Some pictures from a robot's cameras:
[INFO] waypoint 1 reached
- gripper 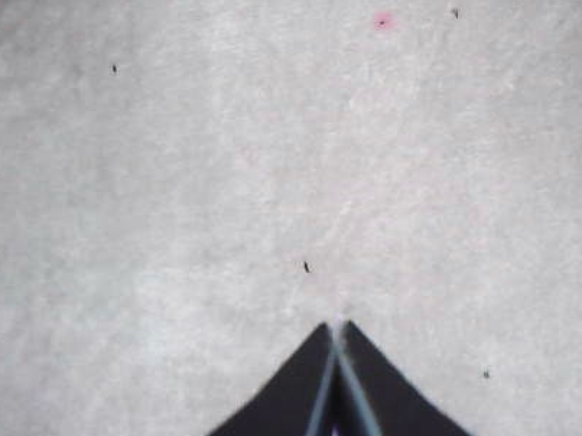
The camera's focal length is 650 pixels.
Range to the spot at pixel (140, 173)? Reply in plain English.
About 14.7 inches from the camera.
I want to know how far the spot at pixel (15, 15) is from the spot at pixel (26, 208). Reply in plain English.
The distance is about 4.7 inches.
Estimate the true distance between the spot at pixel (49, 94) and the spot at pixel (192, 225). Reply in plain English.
4.9 inches
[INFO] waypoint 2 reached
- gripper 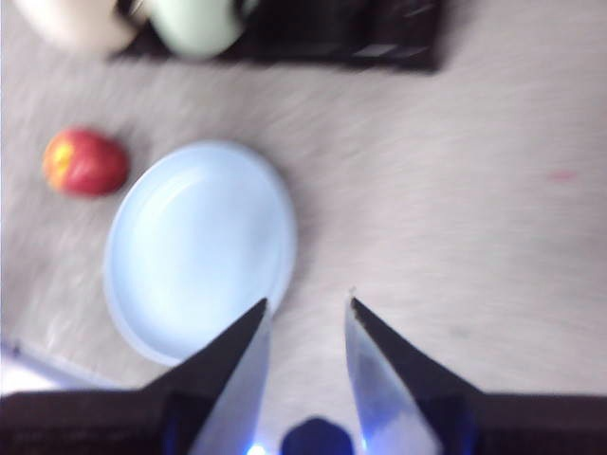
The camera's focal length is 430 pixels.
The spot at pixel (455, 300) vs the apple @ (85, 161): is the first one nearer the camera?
Yes
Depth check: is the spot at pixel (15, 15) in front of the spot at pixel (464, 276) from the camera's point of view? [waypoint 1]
No
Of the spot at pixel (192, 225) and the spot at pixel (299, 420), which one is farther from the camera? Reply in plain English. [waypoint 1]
I think the spot at pixel (192, 225).
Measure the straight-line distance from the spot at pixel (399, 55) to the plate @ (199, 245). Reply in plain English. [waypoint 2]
Around 9.6 inches, point to point.
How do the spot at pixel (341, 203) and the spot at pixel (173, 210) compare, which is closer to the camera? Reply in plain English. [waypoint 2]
It's the spot at pixel (341, 203).
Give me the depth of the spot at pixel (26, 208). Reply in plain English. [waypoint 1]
I'd estimate 15.6 inches.
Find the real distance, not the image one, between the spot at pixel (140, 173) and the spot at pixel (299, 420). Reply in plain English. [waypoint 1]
approx 11.8 inches
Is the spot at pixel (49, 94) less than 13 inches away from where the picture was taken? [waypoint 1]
No
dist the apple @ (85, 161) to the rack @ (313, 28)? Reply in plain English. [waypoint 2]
Estimated: 9.8 inches.
